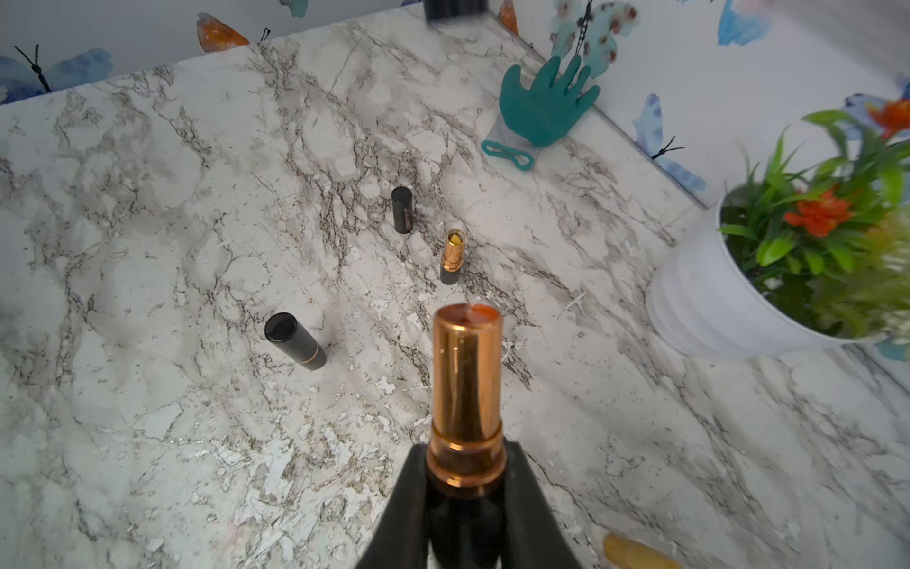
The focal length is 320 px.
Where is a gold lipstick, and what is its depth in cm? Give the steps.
Position in the image: (466, 451)
Endpoints: (433, 400), (499, 400)
Span in the image = 499 − 433 = 66 px
True span ≈ 1.6 cm
Distance from the camera = focal length × true span / span in the image = 320 × 1.6 / 66 = 7.8 cm
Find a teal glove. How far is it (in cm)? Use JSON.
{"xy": [545, 109], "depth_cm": 43.2}
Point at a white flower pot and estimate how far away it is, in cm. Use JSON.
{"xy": [712, 316], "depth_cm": 25.1}
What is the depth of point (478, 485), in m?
0.074
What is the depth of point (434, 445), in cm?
7.8
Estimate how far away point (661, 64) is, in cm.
40.9
